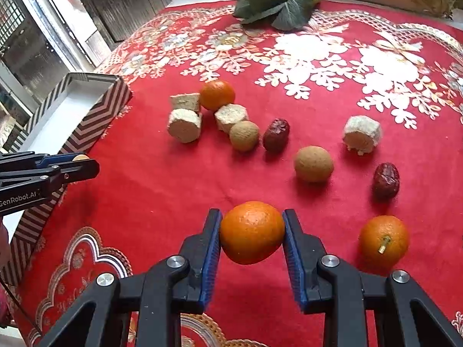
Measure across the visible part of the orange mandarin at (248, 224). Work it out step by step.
Actual span ≈ 2.9 cm
Edge pixels: (242, 203), (261, 261)
Span in the image = √((261 - 242)² + (261 - 203)²) = 61 px
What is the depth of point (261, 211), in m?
0.107
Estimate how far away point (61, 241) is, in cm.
18.9
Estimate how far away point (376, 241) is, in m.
0.115
